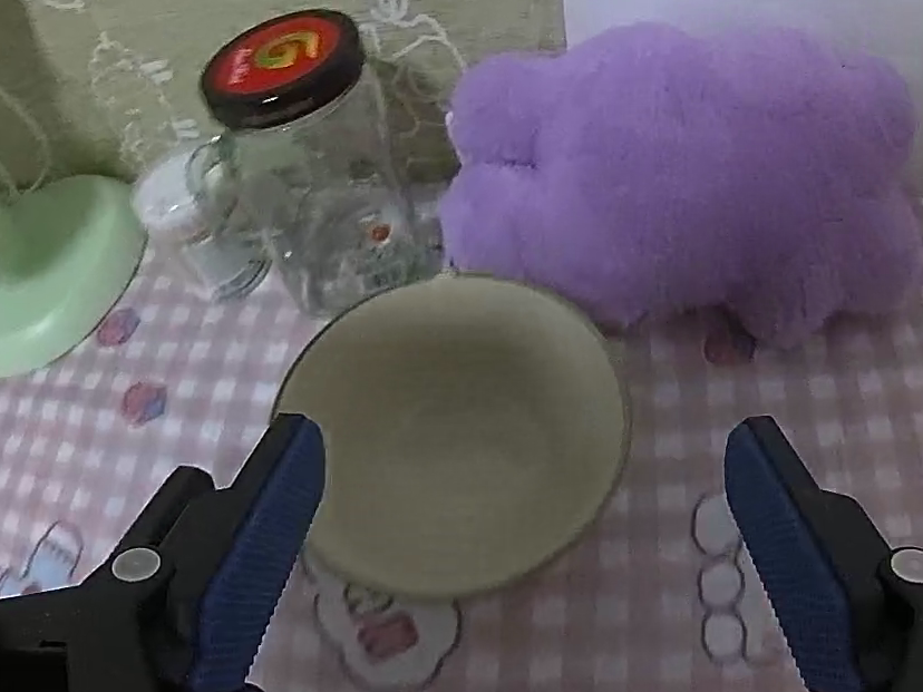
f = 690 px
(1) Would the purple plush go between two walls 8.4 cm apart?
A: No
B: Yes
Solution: A
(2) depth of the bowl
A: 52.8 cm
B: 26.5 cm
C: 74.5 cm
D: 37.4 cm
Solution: B
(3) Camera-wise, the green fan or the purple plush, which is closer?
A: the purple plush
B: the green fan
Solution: A
